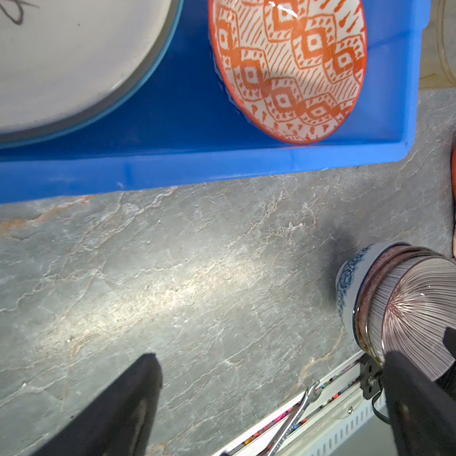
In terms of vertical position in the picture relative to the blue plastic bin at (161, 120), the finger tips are further down.
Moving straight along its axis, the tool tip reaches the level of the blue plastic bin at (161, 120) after 134 mm.
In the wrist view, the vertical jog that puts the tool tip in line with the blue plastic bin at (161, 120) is 63 mm up.
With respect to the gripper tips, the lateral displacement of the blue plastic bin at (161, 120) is 72 mm left.
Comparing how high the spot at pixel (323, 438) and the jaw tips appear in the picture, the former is lower.
